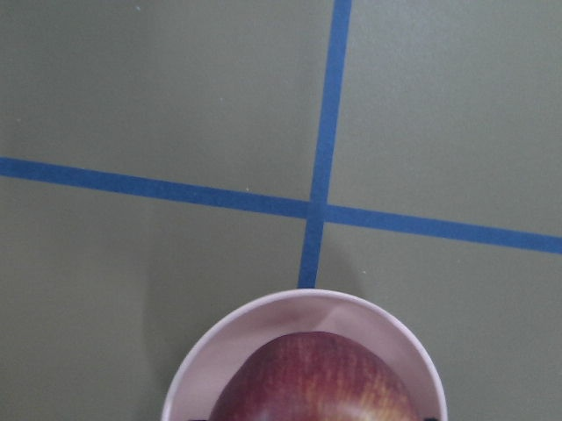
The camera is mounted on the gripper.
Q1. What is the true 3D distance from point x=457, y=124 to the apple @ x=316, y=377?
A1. Close to 15.9 centimeters.

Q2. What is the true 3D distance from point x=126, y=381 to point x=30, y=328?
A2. Close to 5.8 centimeters.

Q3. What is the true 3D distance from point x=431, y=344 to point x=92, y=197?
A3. Close to 20.2 centimeters.

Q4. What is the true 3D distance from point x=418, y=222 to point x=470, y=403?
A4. Close to 10.8 centimeters.

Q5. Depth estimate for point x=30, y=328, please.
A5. Looks like 21.4 centimeters.

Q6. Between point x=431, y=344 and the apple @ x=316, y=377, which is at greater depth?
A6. Looks like point x=431, y=344.

